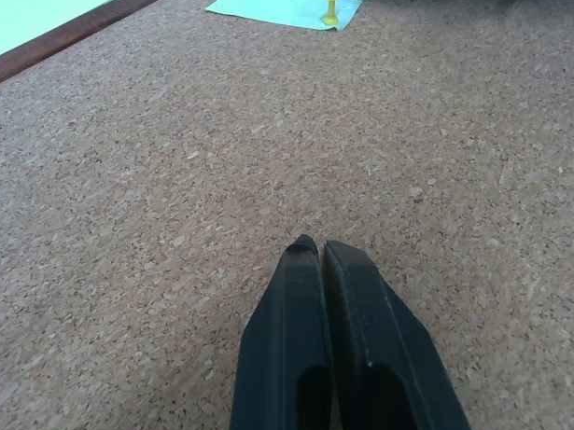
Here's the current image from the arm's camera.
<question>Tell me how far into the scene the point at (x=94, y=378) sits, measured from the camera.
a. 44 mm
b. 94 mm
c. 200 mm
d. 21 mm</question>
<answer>b.</answer>
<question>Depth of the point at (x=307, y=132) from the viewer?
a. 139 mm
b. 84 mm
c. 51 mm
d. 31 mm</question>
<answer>a.</answer>
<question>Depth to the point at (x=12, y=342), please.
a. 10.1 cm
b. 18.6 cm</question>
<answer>a.</answer>
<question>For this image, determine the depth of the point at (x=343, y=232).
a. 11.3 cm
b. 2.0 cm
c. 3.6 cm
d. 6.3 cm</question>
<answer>a.</answer>
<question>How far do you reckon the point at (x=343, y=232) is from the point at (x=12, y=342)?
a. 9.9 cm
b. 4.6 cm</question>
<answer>a.</answer>
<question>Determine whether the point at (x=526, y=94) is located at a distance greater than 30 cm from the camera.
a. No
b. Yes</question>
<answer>a.</answer>
